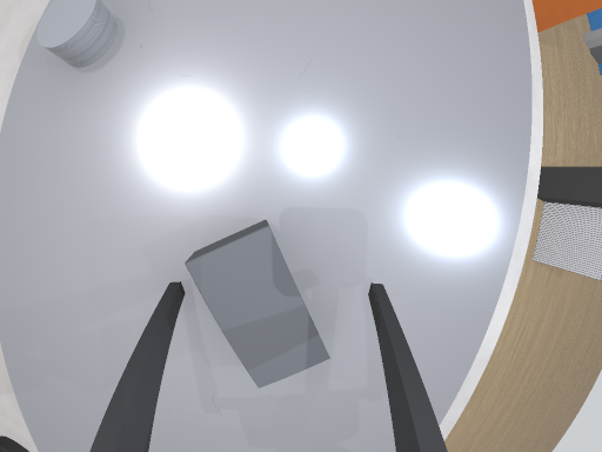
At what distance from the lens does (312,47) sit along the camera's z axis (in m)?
0.137

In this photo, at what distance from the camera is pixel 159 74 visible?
0.410 ft

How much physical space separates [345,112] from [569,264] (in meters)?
1.420

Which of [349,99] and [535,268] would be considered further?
[535,268]

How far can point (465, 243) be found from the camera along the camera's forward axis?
17.1cm

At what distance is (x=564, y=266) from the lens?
0.893m

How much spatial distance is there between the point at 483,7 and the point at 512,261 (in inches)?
8.51

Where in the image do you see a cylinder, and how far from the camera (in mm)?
(78, 31), 85 mm

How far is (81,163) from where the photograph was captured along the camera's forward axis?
123 millimetres

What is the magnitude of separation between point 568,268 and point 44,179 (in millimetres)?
1581

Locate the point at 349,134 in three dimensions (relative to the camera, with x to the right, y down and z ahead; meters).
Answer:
(0.027, -0.050, 0.148)

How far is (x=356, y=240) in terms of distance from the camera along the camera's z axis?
0.512 feet

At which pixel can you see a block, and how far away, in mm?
(258,304), 125 mm

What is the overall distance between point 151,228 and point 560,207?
1576 mm

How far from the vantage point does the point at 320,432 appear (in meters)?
0.172

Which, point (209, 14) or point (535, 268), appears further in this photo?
point (535, 268)

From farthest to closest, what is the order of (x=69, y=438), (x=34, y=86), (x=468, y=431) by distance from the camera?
(x=468, y=431)
(x=69, y=438)
(x=34, y=86)

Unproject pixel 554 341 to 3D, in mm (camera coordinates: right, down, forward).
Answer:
(1759, 804, 1288)

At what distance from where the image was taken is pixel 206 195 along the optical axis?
0.139 metres
